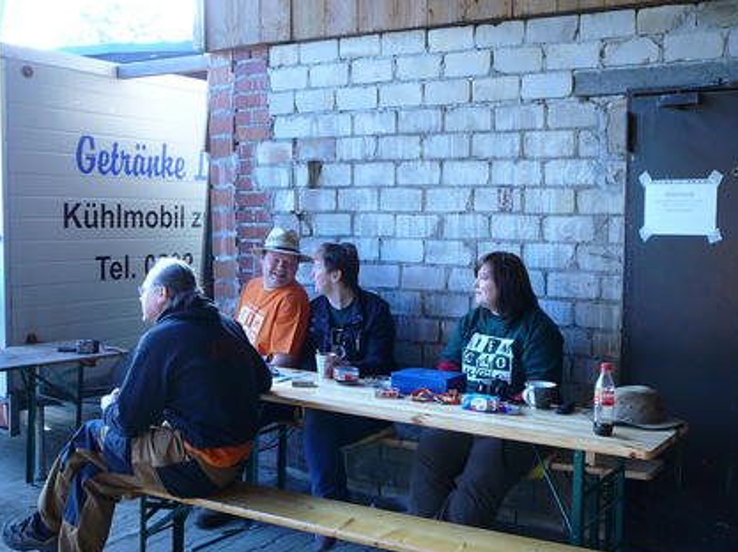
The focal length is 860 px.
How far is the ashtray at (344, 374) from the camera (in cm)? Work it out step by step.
Endpoints: (332, 375), (359, 375)
True size ≈ 12.2 cm
Size in the image = 359 − 332 = 27 px
Distance from the camera = focal length × true size ÷ size in the image = 860 × 12.2 ÷ 27 = 388.6 cm
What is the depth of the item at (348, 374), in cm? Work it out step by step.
Endpoints: (332, 374), (359, 374)
True size ≈ 12.2 cm
Size in the image = 359 − 332 = 27 px
Distance from the camera = focal length × true size ÷ size in the image = 860 × 12.2 ÷ 27 = 388.6 cm
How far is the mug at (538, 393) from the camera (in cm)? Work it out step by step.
Endpoints: (522, 395), (558, 395)
True size ≈ 14.1 cm
Size in the image = 558 − 522 = 36 px
Distance from the camera = focal length × true size ÷ size in the image = 860 × 14.1 ÷ 36 = 336.8 cm
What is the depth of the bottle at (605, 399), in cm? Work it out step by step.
Endpoints: (606, 362), (603, 436)
True size ≈ 25.4 cm
Size in the image = √((606 − 603)² + (436 − 362)²) = 74 px
Distance from the camera = focal length × true size ÷ size in the image = 860 × 25.4 ÷ 74 = 295.2 cm
